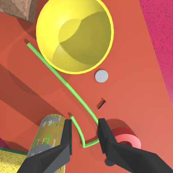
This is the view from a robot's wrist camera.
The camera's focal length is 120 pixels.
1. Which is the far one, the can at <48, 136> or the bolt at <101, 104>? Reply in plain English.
Between the can at <48, 136> and the bolt at <101, 104>, the one lying at greater depth is the bolt.
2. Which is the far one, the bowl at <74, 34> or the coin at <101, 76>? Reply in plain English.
Between the bowl at <74, 34> and the coin at <101, 76>, the one lying at greater depth is the coin.
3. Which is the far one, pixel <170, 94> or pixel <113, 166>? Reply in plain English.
Between pixel <170, 94> and pixel <113, 166>, the one lying at greater depth is pixel <113, 166>.
